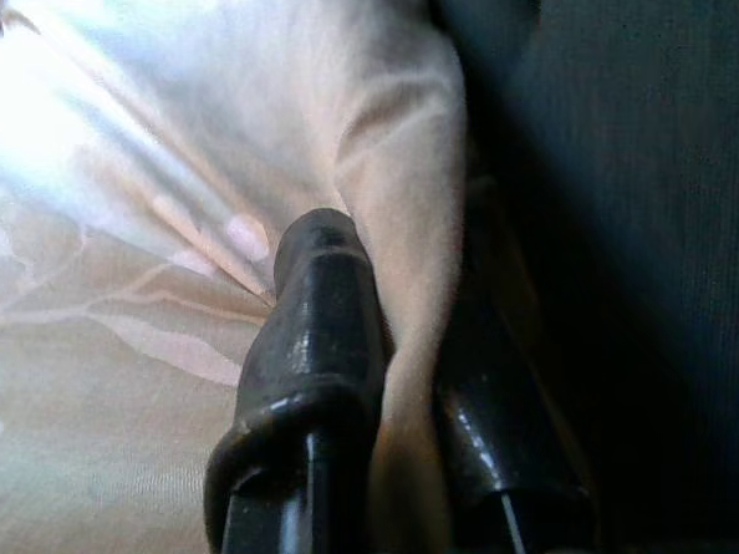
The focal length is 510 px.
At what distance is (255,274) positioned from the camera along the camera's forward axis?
0.278 ft

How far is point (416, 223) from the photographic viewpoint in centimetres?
6.8

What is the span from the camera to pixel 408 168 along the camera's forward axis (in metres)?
0.07

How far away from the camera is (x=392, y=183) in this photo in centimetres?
7.4

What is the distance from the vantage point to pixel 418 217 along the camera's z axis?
0.224 feet

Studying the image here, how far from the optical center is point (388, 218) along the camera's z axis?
0.07 metres

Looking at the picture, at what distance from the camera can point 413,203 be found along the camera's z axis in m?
0.07

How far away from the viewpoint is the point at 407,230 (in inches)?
2.65
